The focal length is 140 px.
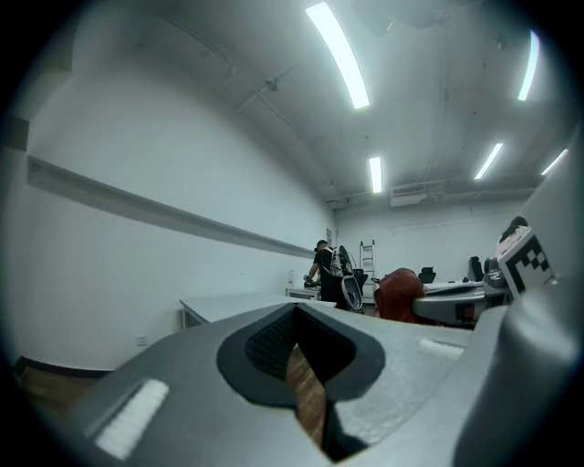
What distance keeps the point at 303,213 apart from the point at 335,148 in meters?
1.395

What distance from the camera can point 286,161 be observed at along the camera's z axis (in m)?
2.293

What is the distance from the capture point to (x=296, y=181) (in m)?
2.492

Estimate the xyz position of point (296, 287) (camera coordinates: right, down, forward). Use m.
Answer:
(0.052, 0.880, 2.155)

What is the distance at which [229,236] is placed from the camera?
141.1 cm

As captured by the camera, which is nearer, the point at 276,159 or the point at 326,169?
the point at 276,159

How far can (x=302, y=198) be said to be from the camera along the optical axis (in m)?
2.616

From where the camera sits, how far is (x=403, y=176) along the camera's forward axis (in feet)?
8.777

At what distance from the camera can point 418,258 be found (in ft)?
9.223

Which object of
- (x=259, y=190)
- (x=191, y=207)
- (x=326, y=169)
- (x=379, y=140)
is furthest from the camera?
(x=326, y=169)

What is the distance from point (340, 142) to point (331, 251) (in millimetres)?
1945

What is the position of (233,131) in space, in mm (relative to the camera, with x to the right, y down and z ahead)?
(-734, -1260, 1388)

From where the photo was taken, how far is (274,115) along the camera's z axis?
1563 mm

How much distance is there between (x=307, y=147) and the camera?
1971mm

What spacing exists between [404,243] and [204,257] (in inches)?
166.49

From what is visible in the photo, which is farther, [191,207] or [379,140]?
[379,140]

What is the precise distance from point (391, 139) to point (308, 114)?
1547 mm

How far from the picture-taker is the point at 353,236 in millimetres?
3815

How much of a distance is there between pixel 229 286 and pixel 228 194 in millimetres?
961

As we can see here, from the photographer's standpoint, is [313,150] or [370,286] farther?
[370,286]

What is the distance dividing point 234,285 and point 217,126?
179.5 cm

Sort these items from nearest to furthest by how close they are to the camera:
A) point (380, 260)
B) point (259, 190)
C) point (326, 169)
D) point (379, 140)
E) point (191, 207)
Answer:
point (191, 207) → point (259, 190) → point (379, 140) → point (326, 169) → point (380, 260)

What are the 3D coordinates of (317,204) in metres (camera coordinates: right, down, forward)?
(0.574, -0.694, 3.193)
